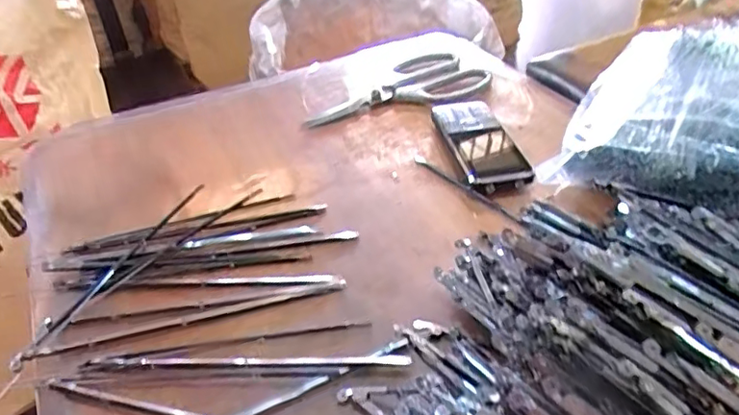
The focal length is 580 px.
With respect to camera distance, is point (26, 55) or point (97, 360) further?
point (26, 55)

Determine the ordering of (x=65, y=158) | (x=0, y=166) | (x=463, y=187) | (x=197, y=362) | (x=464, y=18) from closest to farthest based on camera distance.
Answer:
(x=197, y=362) < (x=463, y=187) < (x=65, y=158) < (x=0, y=166) < (x=464, y=18)

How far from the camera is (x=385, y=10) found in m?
0.955

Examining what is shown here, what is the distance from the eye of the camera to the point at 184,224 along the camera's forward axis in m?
0.424

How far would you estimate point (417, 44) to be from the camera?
650 mm

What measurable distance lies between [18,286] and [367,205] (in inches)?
22.48

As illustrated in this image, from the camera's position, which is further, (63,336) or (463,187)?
(463,187)

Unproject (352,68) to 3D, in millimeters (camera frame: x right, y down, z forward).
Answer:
(-18, -148, 615)

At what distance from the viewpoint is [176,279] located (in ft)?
1.262

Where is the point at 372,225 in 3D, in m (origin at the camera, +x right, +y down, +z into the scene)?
(0.002, 0.013, 0.424)

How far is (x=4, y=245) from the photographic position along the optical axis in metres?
0.723

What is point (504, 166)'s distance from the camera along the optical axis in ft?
1.457

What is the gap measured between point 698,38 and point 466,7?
0.385 metres

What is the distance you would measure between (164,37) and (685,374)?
1907 mm

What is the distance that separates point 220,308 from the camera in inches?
14.32

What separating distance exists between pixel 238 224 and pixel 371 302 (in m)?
0.124

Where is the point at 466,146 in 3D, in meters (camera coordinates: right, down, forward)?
(0.080, -0.050, 0.479)

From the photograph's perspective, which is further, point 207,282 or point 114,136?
point 114,136

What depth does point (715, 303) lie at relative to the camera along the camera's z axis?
0.247m

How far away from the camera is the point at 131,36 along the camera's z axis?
191.9 cm

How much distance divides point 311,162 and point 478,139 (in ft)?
0.463

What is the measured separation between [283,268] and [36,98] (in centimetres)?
51.9

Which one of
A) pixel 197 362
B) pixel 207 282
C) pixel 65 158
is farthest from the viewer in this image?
pixel 65 158
